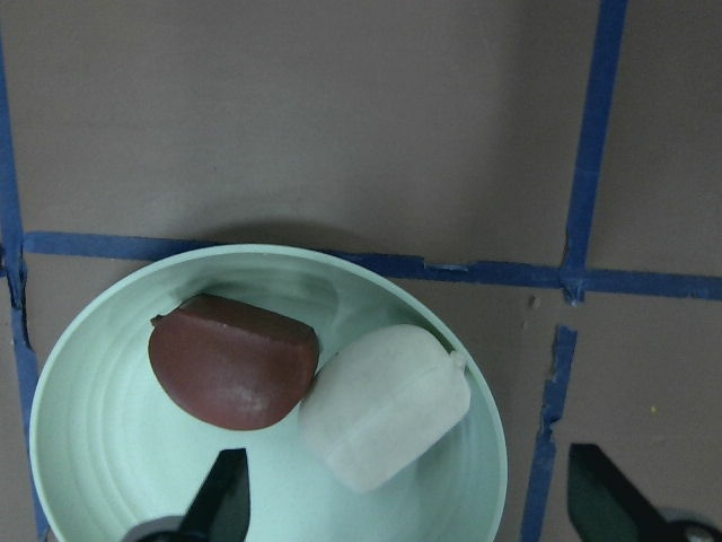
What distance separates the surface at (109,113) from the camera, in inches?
I'd estimate 8.1 in.
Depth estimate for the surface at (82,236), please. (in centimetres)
Somewhere near 22.0 cm.
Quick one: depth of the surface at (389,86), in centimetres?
It's about 19.9 cm away.
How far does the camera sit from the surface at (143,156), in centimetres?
Close to 21.0 cm.
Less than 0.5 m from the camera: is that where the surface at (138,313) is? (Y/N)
Y.
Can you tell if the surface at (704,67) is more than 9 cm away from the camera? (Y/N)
Y.
